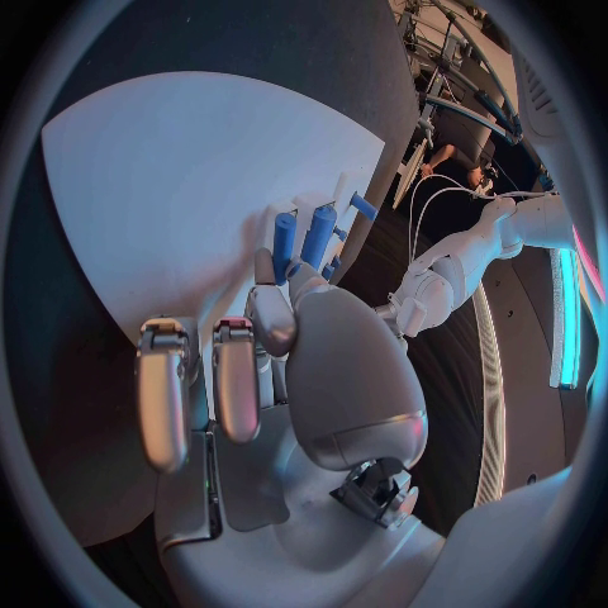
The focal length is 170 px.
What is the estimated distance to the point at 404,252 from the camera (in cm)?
160.8

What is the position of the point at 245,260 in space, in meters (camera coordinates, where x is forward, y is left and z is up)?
(0.125, 0.042, 0.027)

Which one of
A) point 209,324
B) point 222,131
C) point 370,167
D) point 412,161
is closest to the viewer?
point 222,131

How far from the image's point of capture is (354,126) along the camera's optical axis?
0.468ft

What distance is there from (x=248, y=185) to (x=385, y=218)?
2197mm

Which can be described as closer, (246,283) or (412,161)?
(246,283)

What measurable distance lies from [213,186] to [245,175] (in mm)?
21

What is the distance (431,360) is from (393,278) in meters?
0.649

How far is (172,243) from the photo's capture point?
6.9 centimetres

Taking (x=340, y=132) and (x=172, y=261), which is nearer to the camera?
(x=172, y=261)

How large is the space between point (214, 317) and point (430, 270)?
1.141 feet

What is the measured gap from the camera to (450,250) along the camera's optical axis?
245 millimetres

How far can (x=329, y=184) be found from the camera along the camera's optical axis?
0.556 ft

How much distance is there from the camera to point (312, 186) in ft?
0.481

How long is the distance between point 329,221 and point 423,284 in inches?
9.11

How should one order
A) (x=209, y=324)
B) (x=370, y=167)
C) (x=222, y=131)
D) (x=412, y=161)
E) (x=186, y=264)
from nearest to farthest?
(x=222, y=131) < (x=186, y=264) < (x=209, y=324) < (x=370, y=167) < (x=412, y=161)

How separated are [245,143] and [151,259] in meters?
0.067

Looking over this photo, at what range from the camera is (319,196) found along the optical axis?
5.94 inches

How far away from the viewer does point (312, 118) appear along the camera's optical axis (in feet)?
0.321

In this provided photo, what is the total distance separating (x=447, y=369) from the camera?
1.053m

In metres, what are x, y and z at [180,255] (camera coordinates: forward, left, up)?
(0.076, 0.063, 0.021)

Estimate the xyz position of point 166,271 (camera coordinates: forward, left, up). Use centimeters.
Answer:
(7.3, 7.0, 1.3)

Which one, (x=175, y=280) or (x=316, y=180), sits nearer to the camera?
(x=175, y=280)
